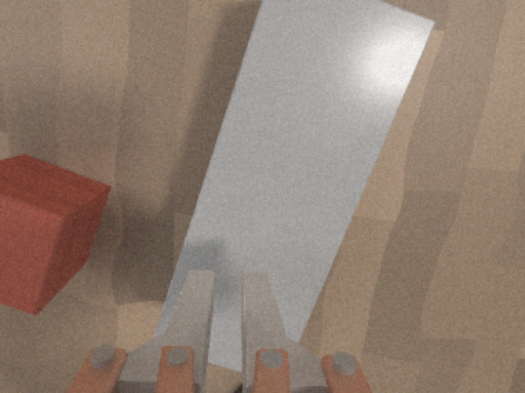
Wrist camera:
Measured from the fingertips, the block at pixel [296, 148] is 2.4 in away.
Pointing the fingers straight at the point at [448, 313] calls for a shift of 5.1 in right and 2.6 in down.
You point straight at the block at pixel [15, 230] after moving 3.5 in left and 0.3 in up.
Measured from the fingertips, the point at [3, 268] is 4.0 in away.
The forward offset of the block at pixel [15, 230] from the gripper's fingertips along the gripper's pointing direction is 1.3 in.
